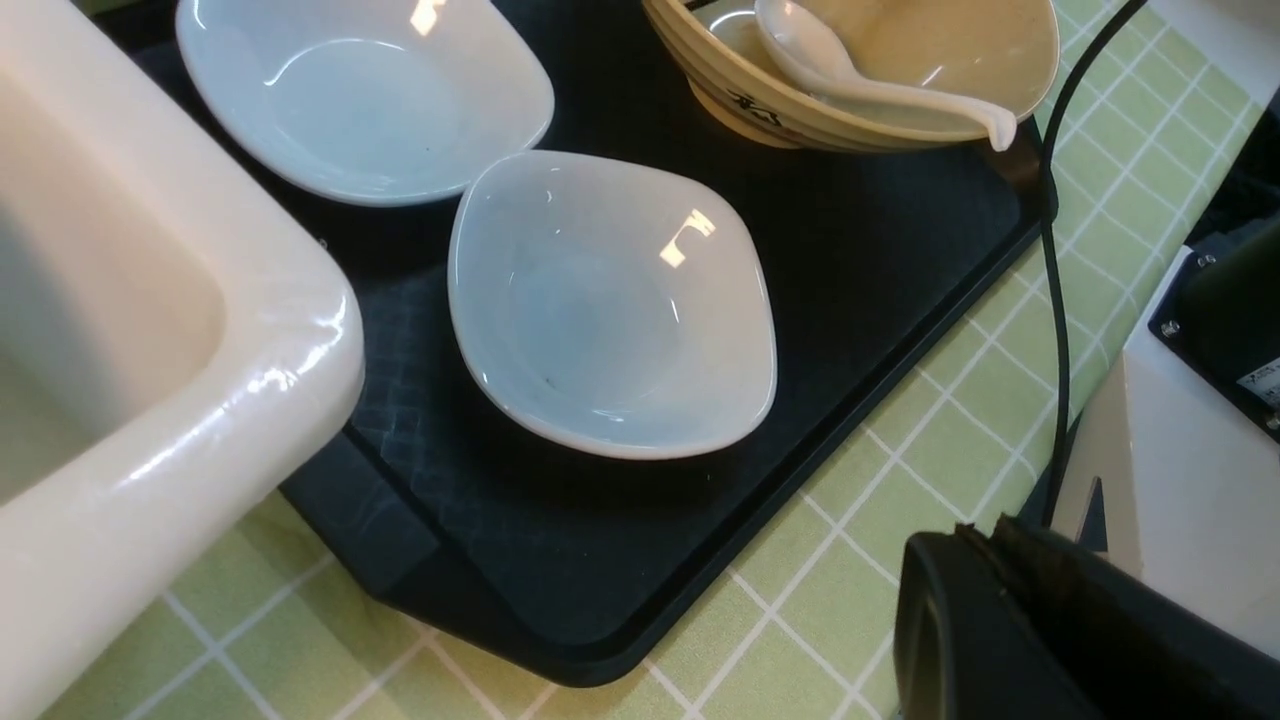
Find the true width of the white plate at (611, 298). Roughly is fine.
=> About 124 mm, judging by the image.
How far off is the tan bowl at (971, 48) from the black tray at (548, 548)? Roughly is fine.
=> My estimate is 319 mm.
